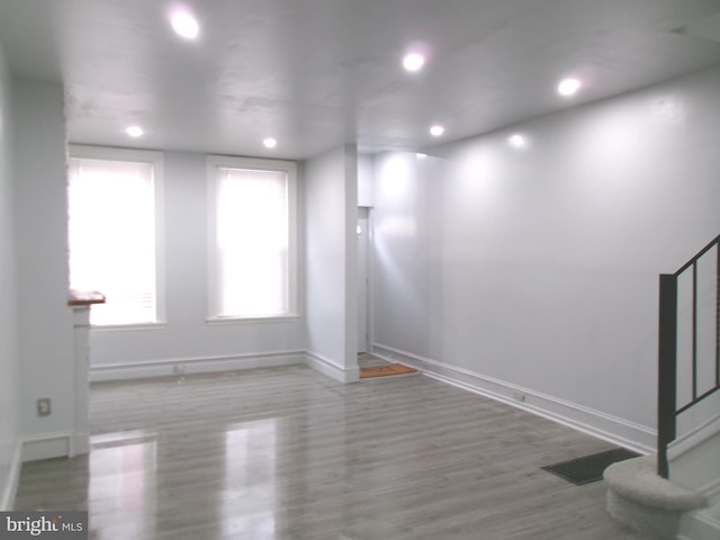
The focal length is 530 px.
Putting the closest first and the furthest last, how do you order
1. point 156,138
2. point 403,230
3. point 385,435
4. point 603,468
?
point 603,468 → point 385,435 → point 156,138 → point 403,230

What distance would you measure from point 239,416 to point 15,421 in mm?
1856

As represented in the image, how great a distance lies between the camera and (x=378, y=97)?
420 centimetres

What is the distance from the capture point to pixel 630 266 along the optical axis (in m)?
4.07

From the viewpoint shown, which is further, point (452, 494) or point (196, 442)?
point (196, 442)

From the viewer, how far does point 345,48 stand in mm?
3180

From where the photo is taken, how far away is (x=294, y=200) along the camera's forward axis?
714 centimetres

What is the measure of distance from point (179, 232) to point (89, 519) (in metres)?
4.08

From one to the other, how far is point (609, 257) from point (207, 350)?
478cm

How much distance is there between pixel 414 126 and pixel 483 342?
2.35 m

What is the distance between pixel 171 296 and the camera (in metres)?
6.54

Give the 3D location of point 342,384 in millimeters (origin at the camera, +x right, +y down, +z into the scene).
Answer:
(-199, 1301, 6031)

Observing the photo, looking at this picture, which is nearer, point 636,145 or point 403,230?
point 636,145

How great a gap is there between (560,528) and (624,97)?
10.3ft

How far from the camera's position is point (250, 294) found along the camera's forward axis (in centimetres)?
696

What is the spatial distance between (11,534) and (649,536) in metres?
3.17

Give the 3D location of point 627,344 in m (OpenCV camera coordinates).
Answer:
(2.07, 0.58, 4.09)

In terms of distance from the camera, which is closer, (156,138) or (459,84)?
(459,84)

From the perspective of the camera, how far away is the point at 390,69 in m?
3.53

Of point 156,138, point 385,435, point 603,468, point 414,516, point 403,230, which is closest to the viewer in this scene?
point 414,516

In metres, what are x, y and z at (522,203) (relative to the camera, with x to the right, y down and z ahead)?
(1.55, -0.64, 5.05)

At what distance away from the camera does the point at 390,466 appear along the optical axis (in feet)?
12.2

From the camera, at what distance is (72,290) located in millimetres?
4602
